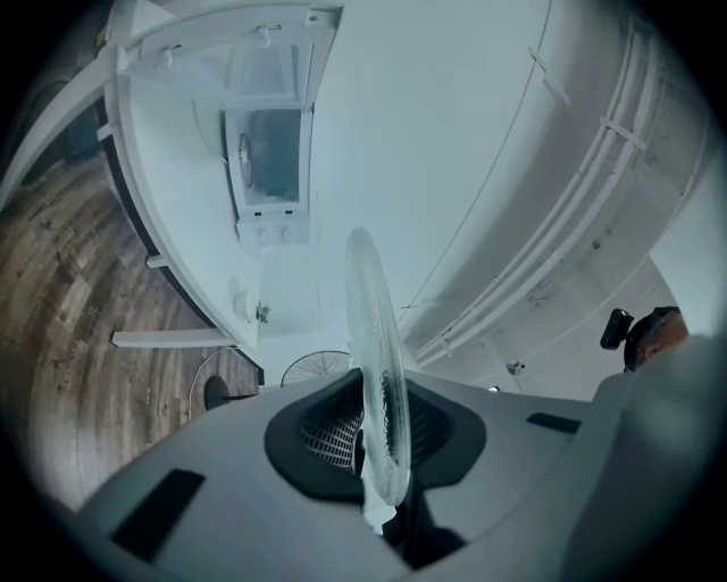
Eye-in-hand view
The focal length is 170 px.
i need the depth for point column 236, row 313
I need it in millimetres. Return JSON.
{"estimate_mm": 452}
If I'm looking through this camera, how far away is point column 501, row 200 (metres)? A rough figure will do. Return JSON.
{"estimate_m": 1.10}
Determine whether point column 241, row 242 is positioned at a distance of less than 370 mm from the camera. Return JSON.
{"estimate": false}
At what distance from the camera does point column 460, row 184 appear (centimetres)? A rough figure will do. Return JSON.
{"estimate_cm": 94}
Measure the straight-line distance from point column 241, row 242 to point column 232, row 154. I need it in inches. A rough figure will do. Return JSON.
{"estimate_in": 11}
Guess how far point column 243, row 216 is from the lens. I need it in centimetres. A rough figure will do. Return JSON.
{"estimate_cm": 48}
